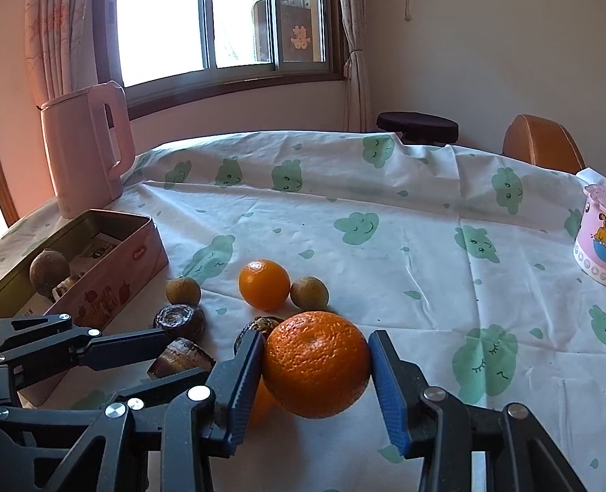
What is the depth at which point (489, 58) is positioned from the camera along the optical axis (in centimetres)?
152.3

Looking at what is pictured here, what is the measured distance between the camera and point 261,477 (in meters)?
0.108

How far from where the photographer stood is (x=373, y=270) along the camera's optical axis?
0.762ft

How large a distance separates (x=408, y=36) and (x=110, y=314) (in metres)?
2.583

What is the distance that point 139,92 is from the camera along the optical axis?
3.335 ft

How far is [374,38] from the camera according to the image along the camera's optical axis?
6.404 feet

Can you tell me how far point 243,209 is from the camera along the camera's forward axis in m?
0.342

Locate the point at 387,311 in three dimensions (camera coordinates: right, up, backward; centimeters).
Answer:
(5.9, -4.5, -19.5)

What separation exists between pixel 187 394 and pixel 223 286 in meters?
0.160

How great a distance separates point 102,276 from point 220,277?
0.103 metres

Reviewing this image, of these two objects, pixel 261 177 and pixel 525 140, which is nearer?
pixel 261 177

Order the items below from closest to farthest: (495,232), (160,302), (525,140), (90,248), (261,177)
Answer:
(160,302) < (495,232) < (90,248) < (261,177) < (525,140)

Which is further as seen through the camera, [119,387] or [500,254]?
[500,254]

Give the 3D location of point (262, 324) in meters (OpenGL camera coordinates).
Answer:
(-0.024, -0.046, -0.164)

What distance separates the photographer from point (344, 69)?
1989mm

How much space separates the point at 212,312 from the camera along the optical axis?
20.7cm

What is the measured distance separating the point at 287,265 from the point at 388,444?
16.4 centimetres

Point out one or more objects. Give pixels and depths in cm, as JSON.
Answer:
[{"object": "pink kettle", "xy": [88, 149], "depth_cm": 36.4}, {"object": "big orange", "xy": [316, 362], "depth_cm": 9.9}]
